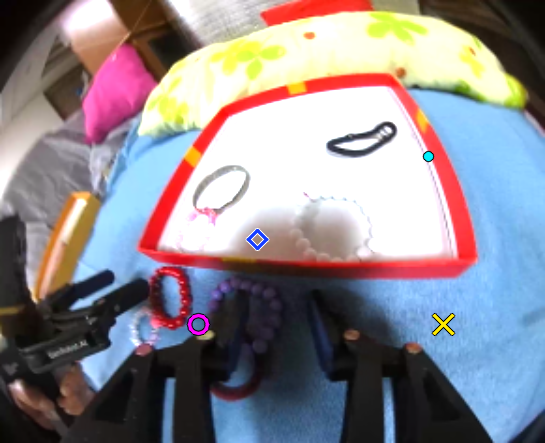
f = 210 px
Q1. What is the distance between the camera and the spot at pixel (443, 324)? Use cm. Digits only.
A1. 8.6

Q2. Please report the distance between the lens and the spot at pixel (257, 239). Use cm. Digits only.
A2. 16.1

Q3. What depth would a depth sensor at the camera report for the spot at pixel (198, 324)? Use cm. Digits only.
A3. 14.6

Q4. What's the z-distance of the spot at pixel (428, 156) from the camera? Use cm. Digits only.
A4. 13.4

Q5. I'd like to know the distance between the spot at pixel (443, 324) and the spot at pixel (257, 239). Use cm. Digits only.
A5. 14.4

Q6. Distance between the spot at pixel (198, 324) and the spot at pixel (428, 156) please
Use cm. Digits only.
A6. 23.6

